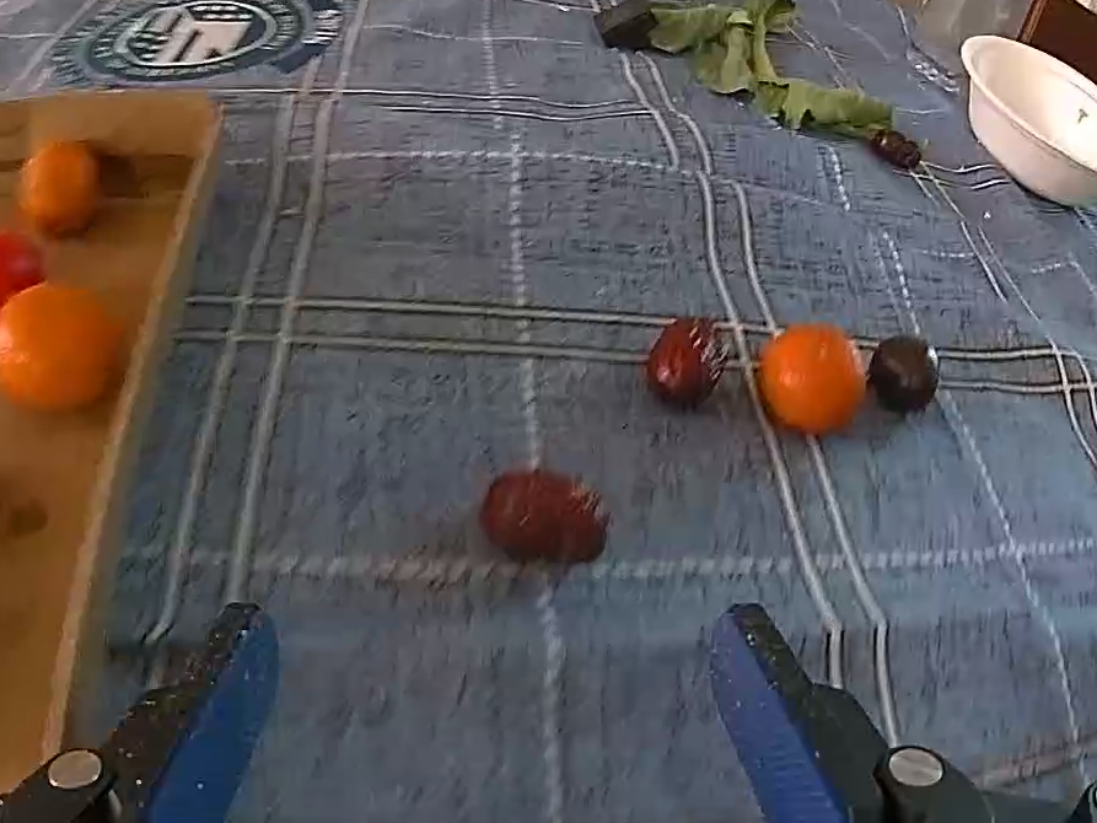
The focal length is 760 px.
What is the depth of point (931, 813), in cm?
6.2
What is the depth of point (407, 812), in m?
0.133
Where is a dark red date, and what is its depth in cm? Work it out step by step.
Location: (686, 361)
Edges: (651, 346), (721, 375)
Apparent size = √((721 − 651)² + (375 − 346)²) = 76 px
Real size ≈ 2.2 cm
Distance = focal length × real size ÷ apparent size = 760 × 2.2 ÷ 76 = 22.0 cm
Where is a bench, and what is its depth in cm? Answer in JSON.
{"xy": [501, 229], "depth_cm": 25.2}
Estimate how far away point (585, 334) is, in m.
0.226
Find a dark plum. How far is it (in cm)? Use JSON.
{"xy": [903, 374], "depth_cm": 21.9}
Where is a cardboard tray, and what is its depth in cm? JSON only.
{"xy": [139, 376], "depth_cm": 14.8}
